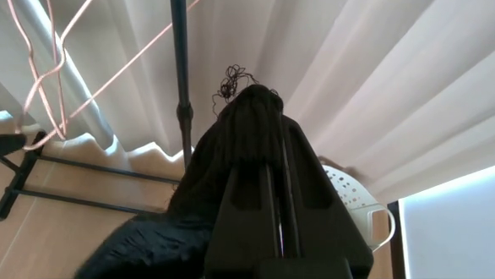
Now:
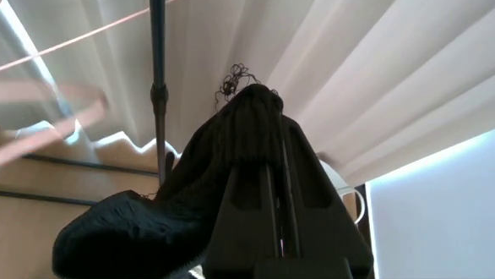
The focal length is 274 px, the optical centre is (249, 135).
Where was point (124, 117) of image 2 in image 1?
[156, 128]
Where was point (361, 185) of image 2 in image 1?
[394, 203]
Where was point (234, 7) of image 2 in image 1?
[258, 26]
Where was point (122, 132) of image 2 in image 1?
[153, 142]
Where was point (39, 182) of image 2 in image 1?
[80, 187]
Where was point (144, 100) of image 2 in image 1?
[175, 113]
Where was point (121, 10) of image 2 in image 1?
[153, 33]
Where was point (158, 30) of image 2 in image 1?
[181, 56]
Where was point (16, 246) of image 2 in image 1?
[59, 246]
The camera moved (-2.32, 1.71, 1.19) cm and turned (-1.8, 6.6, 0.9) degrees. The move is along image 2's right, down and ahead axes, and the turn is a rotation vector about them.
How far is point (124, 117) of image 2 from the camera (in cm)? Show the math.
Match in image 1: (156, 128)
Lens distortion: small
Corrected for the turn = (156, 128) rotated by (1.8, -6.6, -0.9) degrees = (119, 121)
Parallax in x = 119 − 124 = -5 px, too small to triangulate
Depth ≈ 104.3 cm
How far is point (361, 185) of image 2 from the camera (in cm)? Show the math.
Match in image 1: (394, 203)
Lens distortion: small
Corrected for the turn = (394, 203) rotated by (1.8, -6.6, -0.9) degrees = (356, 189)
Parallax in x = 356 − 361 = -5 px, too small to triangulate
Depth ≈ 149.0 cm
